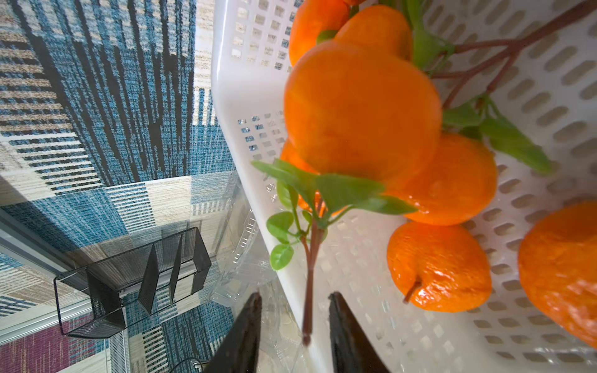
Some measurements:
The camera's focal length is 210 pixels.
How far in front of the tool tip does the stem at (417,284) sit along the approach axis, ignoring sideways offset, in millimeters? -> Around 27 millimeters
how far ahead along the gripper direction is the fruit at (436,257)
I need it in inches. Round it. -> Around 1 inch
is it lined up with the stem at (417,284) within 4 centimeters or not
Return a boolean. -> False
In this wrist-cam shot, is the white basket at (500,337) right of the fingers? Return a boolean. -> True
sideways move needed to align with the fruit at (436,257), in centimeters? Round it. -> Right by 8 centimeters
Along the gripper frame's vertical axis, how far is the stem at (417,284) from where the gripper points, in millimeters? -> Down by 21 millimeters
